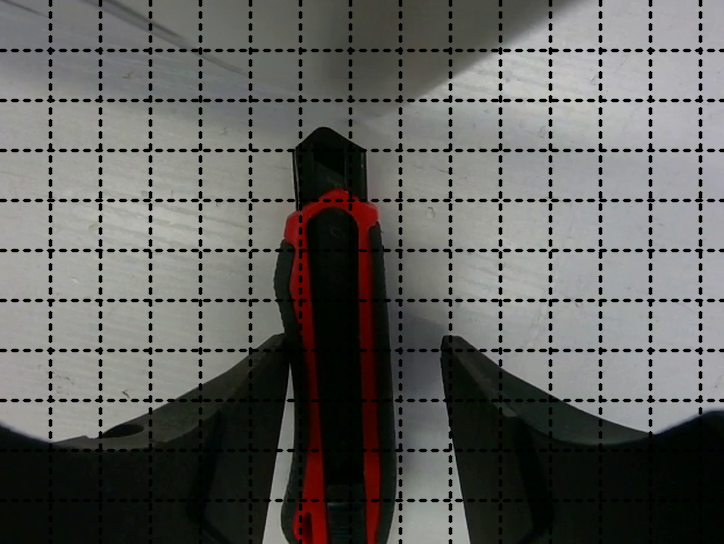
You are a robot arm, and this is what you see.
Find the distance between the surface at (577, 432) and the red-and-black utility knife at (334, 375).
I'd say 0.074 m.
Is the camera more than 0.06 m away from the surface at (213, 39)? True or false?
True.
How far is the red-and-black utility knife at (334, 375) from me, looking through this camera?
Roughly 0.129 m from the viewpoint.
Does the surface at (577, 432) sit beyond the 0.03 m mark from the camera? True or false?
True.
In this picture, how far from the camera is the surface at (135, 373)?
Depth: 0.154 m.
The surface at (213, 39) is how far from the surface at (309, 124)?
That's roughly 0.034 m.
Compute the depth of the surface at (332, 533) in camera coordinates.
Its depth is about 0.145 m.
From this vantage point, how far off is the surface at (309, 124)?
Somewhere near 0.131 m.
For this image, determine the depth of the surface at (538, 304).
Its depth is about 0.147 m.
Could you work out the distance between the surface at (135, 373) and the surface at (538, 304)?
Somewhere around 0.136 m.
